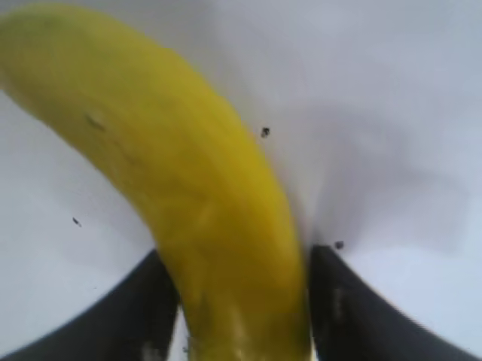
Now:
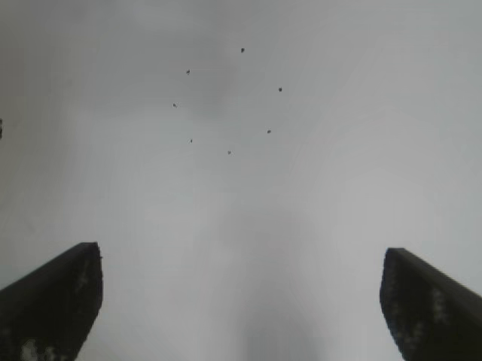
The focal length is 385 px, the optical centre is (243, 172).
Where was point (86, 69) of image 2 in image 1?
out of view
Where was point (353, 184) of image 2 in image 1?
out of view
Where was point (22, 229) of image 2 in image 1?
out of view
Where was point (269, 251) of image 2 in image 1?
out of view
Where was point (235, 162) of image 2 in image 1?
out of view
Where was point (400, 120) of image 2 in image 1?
out of view
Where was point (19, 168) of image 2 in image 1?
out of view
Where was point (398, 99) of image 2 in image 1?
out of view
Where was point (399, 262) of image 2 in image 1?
on the gripper
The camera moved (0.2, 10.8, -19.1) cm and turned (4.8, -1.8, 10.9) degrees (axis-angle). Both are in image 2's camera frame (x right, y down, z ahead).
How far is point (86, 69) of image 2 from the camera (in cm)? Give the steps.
Same point in image 1: out of view, so can't triangulate
Depth ≈ 32.6 cm
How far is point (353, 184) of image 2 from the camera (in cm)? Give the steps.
Same point in image 1: out of view, so can't triangulate
Depth ≈ 32.3 cm
